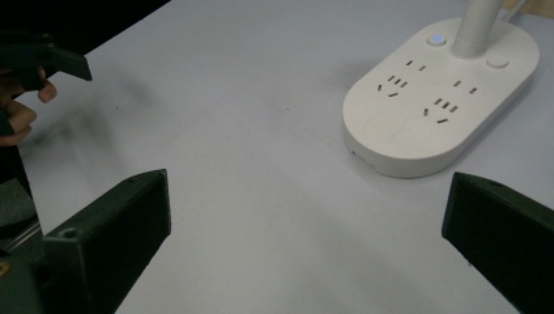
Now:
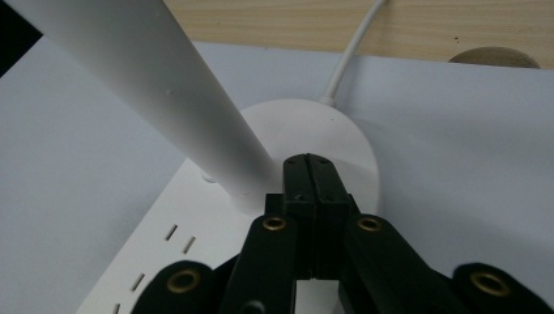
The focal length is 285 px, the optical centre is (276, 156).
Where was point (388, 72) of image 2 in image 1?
[541, 24]
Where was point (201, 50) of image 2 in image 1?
out of view
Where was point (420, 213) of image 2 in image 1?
[545, 90]
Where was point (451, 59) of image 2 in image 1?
out of view
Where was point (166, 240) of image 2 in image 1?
[407, 65]
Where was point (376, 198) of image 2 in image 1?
[537, 63]
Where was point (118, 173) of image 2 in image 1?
[333, 45]
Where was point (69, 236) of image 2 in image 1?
[300, 71]
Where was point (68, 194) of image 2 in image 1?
[293, 51]
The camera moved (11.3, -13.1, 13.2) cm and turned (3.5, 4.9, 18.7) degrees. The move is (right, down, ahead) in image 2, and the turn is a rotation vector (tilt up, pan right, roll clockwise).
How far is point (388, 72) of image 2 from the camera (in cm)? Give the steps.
Match in image 1: (541, 24)
Lens distortion: small
Corrected for the turn = (541, 24) rotated by (-3.5, -4.9, -18.7) degrees = (445, -14)
Shift in y = -14 − 72 = -86 px
Pixels from centre = -14 − 156 = -170 px
Depth = (focal length × move down − pixels from centre × move ahead) / shift = (285 × (-13.1) − (-170) × 13.2) / (-86) = (-3733.5 − (-2244)) / (-86) = -1489.5 / (-86) = 17.3 cm
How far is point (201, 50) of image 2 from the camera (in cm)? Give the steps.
Match in image 1: out of view, so can't triangulate
Depth ≈ 25.2 cm
